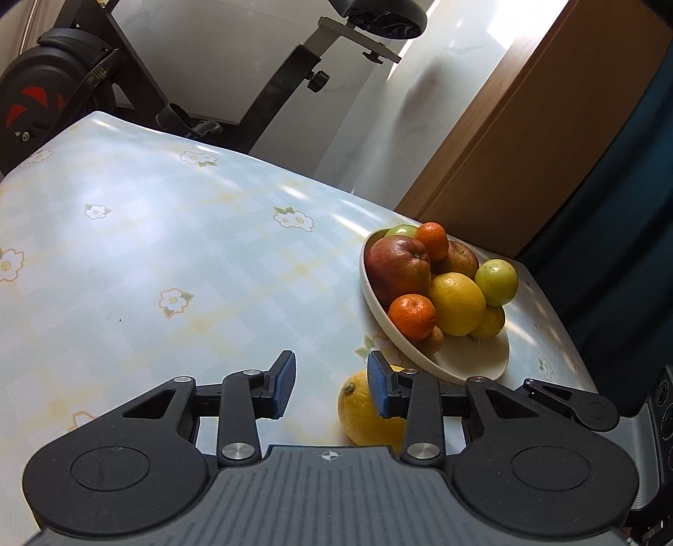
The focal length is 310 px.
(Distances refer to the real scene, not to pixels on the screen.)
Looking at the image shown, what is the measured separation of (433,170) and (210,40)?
2.482ft

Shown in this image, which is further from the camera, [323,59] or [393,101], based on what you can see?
[323,59]

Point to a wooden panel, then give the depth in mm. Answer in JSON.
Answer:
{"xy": [526, 139], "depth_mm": 412}

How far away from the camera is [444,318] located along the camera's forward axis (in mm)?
272

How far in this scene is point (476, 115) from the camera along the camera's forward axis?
410 millimetres

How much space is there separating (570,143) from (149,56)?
1.107 meters

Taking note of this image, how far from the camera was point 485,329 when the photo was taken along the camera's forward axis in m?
0.299

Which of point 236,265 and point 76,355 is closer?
point 76,355

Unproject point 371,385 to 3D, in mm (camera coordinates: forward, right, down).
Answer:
(132, 18, 45)

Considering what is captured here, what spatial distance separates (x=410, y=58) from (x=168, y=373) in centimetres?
84.4

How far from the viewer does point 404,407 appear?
0.099 meters

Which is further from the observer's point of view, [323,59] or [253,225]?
[323,59]

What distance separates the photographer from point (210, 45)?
672mm

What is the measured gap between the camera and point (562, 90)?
0.334m

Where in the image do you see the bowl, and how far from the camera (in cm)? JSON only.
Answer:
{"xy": [475, 361], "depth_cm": 29.3}

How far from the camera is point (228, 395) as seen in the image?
0.272 ft

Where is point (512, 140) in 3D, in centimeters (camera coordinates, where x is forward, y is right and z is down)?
(41.6, 29.9, -23.6)

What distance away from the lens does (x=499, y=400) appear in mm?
81

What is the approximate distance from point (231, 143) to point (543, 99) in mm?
658
